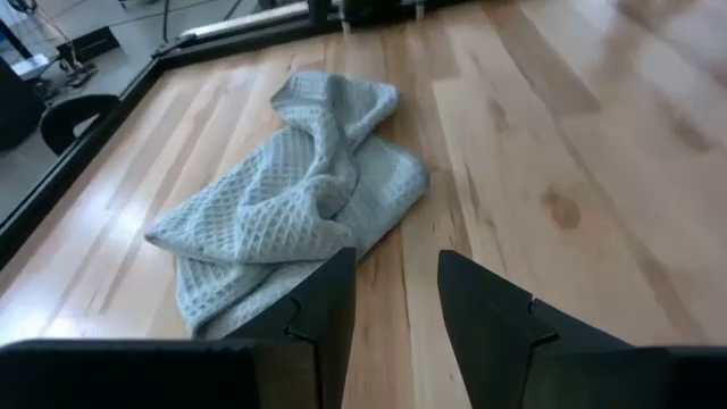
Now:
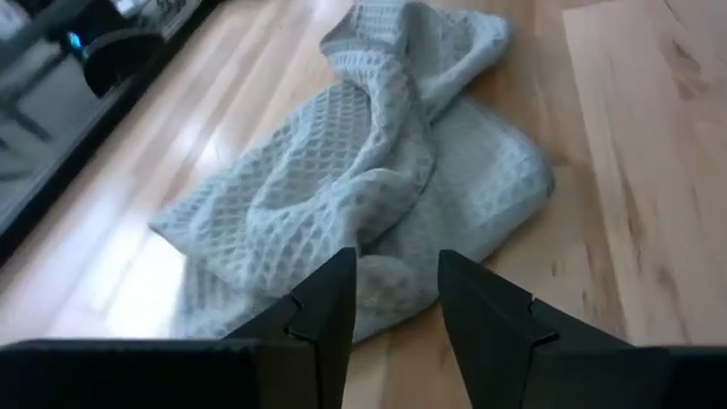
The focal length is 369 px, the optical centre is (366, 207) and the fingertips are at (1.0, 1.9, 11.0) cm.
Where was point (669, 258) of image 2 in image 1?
[492, 214]
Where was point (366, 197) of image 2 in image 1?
[319, 187]
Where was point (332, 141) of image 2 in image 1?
[288, 164]
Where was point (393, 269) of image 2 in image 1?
[338, 227]
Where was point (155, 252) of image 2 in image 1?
[146, 258]
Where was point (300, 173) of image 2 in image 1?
[269, 183]
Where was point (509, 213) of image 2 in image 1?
[405, 196]
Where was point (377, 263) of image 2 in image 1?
[330, 223]
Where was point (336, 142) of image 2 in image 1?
[291, 164]
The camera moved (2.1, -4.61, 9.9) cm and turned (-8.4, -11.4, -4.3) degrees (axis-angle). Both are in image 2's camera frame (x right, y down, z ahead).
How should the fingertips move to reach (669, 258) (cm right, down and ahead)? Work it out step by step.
In image 1: (492, 214)
Lens distortion: small
With the camera's turn undone = (492, 214) rotated by (8.4, 11.4, 4.3) degrees = (584, 171)
Shift in y = 171 - 258 = -87 px
Pixels from centre = 171 - 207 = -36 px
Depth = (focal length * move down - pixels from centre * move ahead) / shift = (369 * (-4.61) - (-36) * 9.9) / (-87) = (-1701.09 - (-356.4)) / (-87) = -1344.69 / (-87) = 15.5 cm
Right of the camera ~ 12.9 cm
Down from the camera ~ 2.1 cm
Offset = (right, down, depth) - fingertips = (12.9, 2.1, 15.5) - (1.0, 1.9, 11.0) = (11.9, 0.2, 4.5) cm
If I closed now, would that point be between the fingertips? no
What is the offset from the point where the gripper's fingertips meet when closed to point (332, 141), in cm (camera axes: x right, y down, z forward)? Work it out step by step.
In image 1: (288, 164)
Lens distortion: small
With the camera's turn undone = (288, 164) rotated by (8.4, 11.4, 4.3) degrees = (367, 106)
Shift in x = 367 - 332 = 35 px
Pixels from centre = 367 - 366 = 1 px
Depth = (focal length * move right - pixels from centre * move ahead) / shift = (369 * 2.1 - 1 * 9.9) / 35 = (774.9 - 9.9) / 35 = 765 / 35 = 21.9 cm
Right of the camera = (x - centre x) * depth / focal length = (332 - 366) * 21.9 / 369 = -2.0 cm
Down from the camera = (y - centre y) * depth / focal length = (141 - 207) * 21.9 / 369 = -3.9 cm
Offset = (right, down, depth) - fingertips = (-2.0, -3.9, 21.9) - (1.0, 1.9, 11.0) = (-3.0, -5.8, 10.9) cm
If I closed now, would that point be between the fingertips? no
